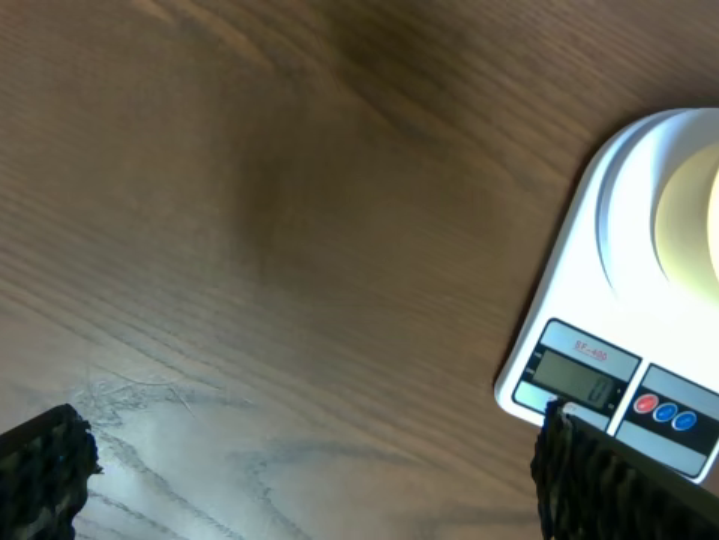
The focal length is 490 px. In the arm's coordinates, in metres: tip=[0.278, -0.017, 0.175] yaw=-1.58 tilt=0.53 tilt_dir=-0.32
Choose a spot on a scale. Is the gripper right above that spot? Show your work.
Scale: pixel (646, 357)
Where the gripper would land: (259, 343)
Gap right in the picture ≈ 0.231 m
Gap up in the picture ≈ -0.009 m
Picture right, in the arm's axes = (cos(yaw), sin(yaw)) = (cos(-1.58), sin(-1.58)) = (-0.009, -1.000)
Picture up, in the arm's axes = (-sin(yaw), cos(yaw)) = (1.000, -0.009)
Move = gap right * picture right + gap up * picture up = 0.231 * (-0.009, -1.000) + (-0.009) * (1.000, -0.009) = (-0.011, -0.231) m
Target = tip + move = (0.278, -0.017) + (-0.011, -0.231) = (0.267, -0.248) m
Distance to move = sqrt((-0.011)^2 + (-0.231)^2) = 0.231 m
Lined up (within 0.02 m)? 0.231 >= 0.02, so no
